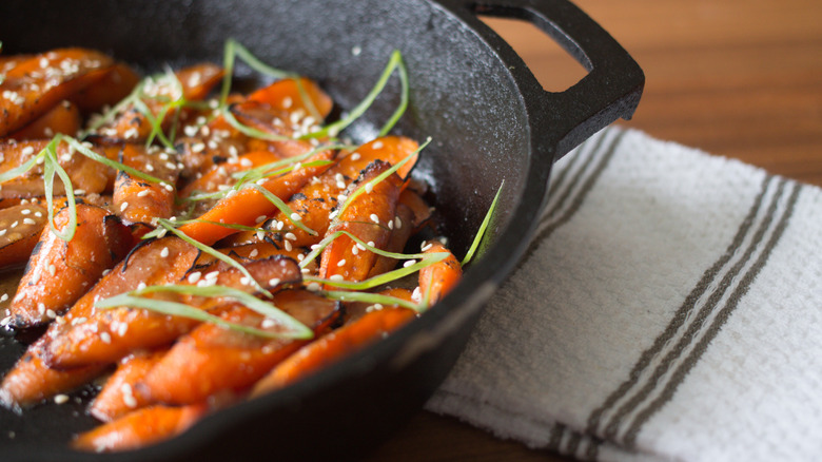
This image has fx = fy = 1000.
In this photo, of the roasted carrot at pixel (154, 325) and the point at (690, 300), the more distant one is the point at (690, 300).
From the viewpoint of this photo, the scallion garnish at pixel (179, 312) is 11.6 inches away.
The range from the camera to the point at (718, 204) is 15.8 inches.
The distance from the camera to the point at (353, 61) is 17.3 inches.
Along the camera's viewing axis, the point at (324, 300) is 12.1 inches out.
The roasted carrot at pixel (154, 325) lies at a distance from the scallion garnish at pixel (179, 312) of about 0.4 inches.
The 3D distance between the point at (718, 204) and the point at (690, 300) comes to 2.5 inches.
